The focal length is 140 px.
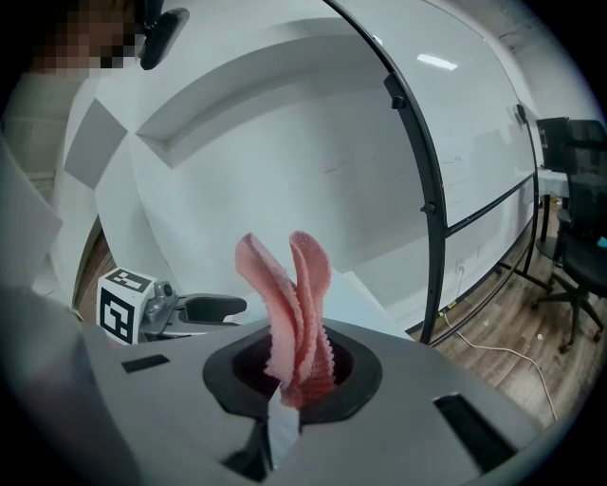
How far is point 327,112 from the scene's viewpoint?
39.7 cm

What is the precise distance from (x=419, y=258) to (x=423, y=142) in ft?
1.900

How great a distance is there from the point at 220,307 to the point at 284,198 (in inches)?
15.02

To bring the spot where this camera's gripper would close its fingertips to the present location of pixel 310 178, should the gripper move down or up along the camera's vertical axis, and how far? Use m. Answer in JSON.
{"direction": "up", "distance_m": 0.270}

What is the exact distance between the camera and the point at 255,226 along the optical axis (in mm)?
499

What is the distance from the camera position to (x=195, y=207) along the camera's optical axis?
18.49 inches

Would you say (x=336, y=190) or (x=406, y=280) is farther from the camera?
(x=406, y=280)

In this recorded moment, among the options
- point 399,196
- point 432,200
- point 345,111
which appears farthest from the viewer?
point 399,196

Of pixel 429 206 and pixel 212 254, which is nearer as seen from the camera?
pixel 429 206

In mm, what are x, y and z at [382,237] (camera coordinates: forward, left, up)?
(530, -314, 19)

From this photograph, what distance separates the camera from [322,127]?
1.359 ft

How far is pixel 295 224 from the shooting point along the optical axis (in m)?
0.504

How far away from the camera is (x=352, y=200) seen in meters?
0.487

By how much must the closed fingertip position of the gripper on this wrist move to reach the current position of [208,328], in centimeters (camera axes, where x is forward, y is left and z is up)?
(2.9, 10.5, -4.8)

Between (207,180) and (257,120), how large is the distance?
0.928 feet

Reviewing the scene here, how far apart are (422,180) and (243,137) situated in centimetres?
53.9

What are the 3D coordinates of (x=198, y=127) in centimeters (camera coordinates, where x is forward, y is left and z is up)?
(38.5, 40.1, 43.9)

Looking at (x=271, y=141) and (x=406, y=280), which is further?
(x=406, y=280)

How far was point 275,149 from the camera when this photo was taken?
43.2 centimetres

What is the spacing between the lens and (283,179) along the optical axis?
461 mm

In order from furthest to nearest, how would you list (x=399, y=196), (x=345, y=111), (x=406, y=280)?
(x=406, y=280) > (x=399, y=196) > (x=345, y=111)

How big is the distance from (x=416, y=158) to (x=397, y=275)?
1.780 feet

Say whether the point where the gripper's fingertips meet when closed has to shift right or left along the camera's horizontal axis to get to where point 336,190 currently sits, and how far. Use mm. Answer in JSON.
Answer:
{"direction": "right", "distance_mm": 120}

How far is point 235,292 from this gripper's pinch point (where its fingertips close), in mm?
571

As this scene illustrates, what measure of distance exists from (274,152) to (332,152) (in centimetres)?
19.7

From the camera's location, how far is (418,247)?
1.796 ft

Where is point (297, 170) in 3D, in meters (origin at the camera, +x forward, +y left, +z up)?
(0.454, 0.022, 0.244)
